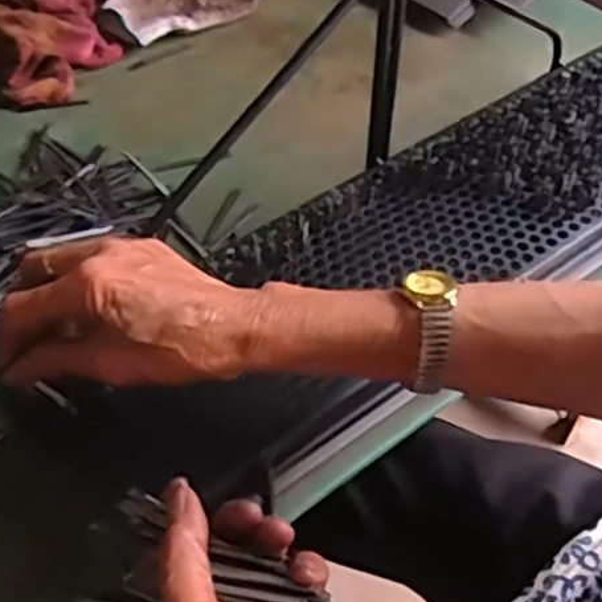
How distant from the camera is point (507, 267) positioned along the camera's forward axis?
1.770 ft

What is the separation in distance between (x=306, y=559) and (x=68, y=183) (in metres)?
0.436

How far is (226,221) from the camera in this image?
66.2 centimetres

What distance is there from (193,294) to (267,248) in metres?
0.139

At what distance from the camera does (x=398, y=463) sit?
0.564 metres

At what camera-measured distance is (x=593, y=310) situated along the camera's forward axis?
15.41 inches

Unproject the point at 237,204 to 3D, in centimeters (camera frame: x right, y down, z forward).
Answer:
(-5.3, -8.1, 67.7)

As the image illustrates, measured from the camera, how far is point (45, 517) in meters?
0.510

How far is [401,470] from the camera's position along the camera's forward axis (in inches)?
22.16

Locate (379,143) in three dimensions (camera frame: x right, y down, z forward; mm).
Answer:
(58, -118, 603)

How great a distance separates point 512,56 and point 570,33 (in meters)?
0.135

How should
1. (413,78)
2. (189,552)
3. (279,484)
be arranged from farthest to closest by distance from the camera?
1. (413,78)
2. (279,484)
3. (189,552)

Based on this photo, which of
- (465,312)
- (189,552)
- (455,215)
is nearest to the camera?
(189,552)

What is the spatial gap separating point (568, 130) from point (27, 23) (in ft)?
1.721

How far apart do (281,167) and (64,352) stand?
1.133ft

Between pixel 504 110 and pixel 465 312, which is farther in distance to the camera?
pixel 504 110

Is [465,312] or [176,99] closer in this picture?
[465,312]

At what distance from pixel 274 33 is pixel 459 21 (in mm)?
196

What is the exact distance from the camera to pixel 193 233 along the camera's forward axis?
651 mm

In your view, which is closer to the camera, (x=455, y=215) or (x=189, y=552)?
(x=189, y=552)

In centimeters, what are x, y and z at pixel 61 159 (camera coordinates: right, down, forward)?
(-21.0, -12.4, 70.7)

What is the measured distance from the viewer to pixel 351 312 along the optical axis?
40.2 centimetres

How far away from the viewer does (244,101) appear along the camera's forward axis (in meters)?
0.782
